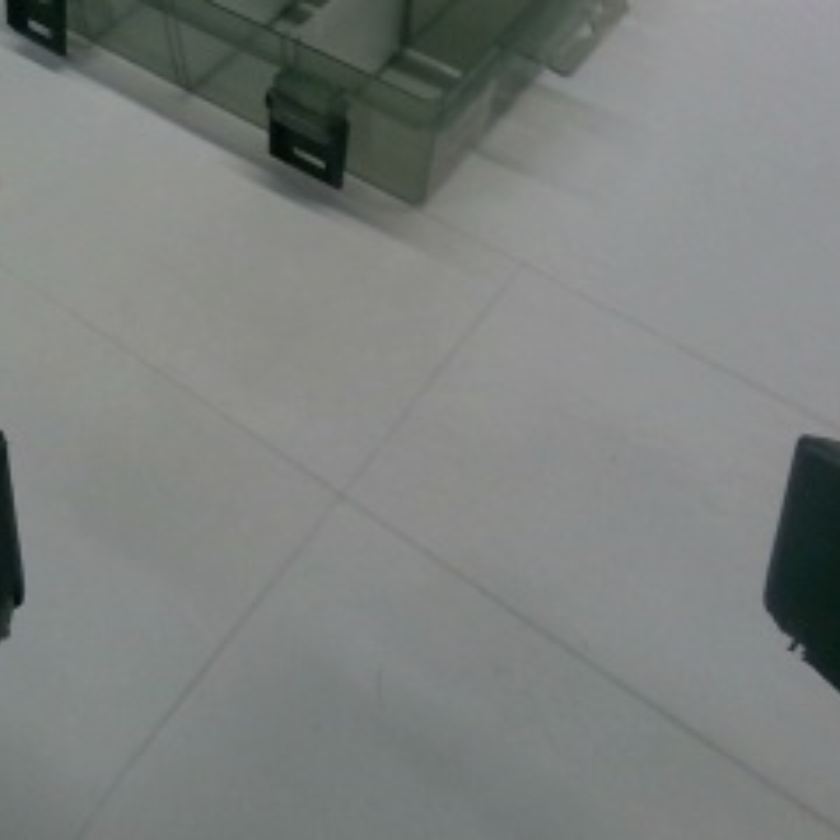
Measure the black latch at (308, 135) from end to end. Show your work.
Actual size: about 2.8 cm
Endpoints: (308, 78), (308, 173)
Apparent size = 173 - 78 = 95 px
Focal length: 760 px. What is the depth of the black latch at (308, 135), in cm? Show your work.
Depth = focal length * actual size / apparent size = 760 * 2.8 / 95 = 22.4 cm
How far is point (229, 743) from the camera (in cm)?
16.8
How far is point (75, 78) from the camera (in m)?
0.271
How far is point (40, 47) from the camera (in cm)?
27.9
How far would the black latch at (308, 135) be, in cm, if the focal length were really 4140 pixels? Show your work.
Depth = focal length * actual size / apparent size = 4140 * 2.8 / 95 = 122.0 cm
